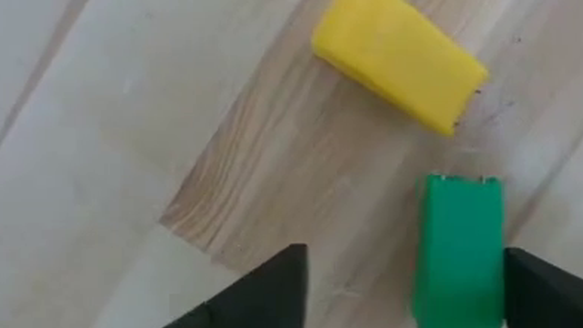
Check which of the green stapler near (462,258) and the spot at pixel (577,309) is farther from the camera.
the green stapler near (462,258)
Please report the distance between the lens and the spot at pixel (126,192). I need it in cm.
about 12.9 centimetres
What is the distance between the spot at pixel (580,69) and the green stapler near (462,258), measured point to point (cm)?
about 5.8 centimetres
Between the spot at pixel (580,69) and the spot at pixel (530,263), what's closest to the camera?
the spot at pixel (530,263)
